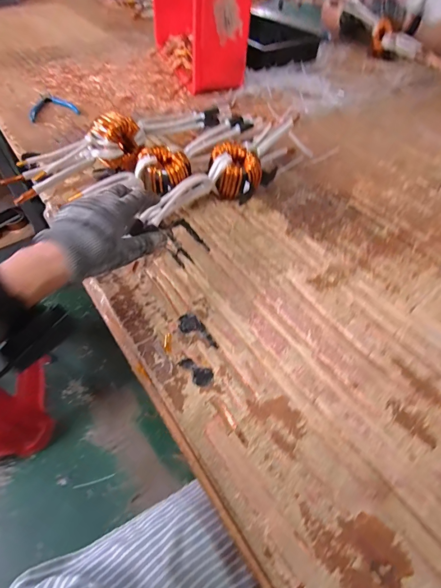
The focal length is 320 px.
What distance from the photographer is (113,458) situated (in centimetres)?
96.3

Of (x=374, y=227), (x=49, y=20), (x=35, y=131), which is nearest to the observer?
(x=374, y=227)

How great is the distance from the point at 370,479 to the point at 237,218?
383 millimetres

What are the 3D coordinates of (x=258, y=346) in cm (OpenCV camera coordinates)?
(4.4, 6.2, 37.8)

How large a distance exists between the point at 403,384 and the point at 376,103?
74.4 cm

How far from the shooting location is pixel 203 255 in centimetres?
46.6

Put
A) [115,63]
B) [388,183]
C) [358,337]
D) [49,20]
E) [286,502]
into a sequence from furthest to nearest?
1. [49,20]
2. [115,63]
3. [388,183]
4. [358,337]
5. [286,502]

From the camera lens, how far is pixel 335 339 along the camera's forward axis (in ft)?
1.265

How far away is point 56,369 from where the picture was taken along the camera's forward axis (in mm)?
1123

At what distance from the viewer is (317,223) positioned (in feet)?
1.679

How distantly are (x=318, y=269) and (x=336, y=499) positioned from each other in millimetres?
276

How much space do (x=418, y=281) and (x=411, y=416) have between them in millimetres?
200

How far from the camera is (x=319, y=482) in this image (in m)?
0.294

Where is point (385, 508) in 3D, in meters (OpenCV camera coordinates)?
(0.145, 0.189, 0.282)

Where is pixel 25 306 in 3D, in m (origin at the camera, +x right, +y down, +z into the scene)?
(-0.177, 0.012, 0.290)

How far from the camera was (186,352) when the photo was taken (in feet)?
1.215

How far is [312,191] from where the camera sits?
0.566 m

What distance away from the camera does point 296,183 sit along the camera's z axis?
576 millimetres

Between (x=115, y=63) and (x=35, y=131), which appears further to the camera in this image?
(x=115, y=63)

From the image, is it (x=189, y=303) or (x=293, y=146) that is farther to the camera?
(x=293, y=146)

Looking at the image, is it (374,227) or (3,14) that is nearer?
(374,227)

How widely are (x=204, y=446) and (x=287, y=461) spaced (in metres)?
0.080

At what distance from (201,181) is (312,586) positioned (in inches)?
19.27
